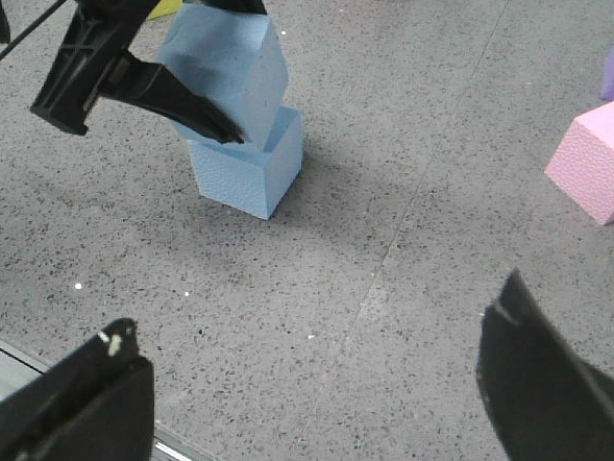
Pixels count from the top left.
> Nearer to camera: the spot at 514,179, or the spot at 66,115? Answer in a sentence.
Between the spot at 66,115 and the spot at 514,179, the nearer to the camera turns out to be the spot at 66,115.
> Camera distance of the spot at 43,125? Answer in a sentence.
The spot at 43,125 has a depth from the camera of 43.7 centimeters.
> What distance is the spot at 538,404 from the camera at? Answer in a sentence.
The spot at 538,404 is at a depth of 9.1 centimeters.
> Camera-wise, the spot at 593,98 or the spot at 216,420, which is closer? Answer in a sentence.
Weighing the spot at 593,98 against the spot at 216,420 for camera distance, the nearer is the spot at 216,420.
> So how far away from us is the spot at 333,238 in this picture? Answer in a sentence.
In this image, the depth of the spot at 333,238 is roughly 37.5 centimeters.
